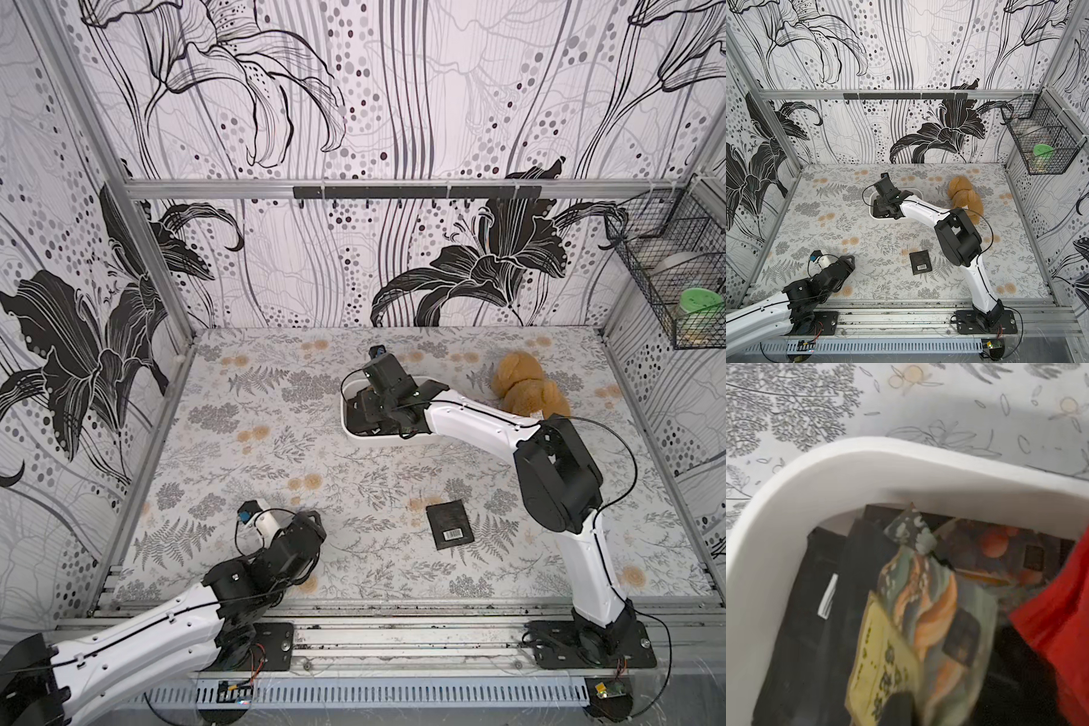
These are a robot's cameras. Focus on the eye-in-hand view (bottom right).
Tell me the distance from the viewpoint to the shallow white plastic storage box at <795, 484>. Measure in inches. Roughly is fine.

About 6 in

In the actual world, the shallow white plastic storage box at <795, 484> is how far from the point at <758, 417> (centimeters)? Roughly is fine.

About 10 cm

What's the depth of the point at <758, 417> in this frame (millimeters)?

About 218 mm

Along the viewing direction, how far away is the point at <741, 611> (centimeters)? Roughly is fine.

About 15 cm

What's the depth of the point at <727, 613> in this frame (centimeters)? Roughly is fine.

About 14 cm

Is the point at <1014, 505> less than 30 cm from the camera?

Yes

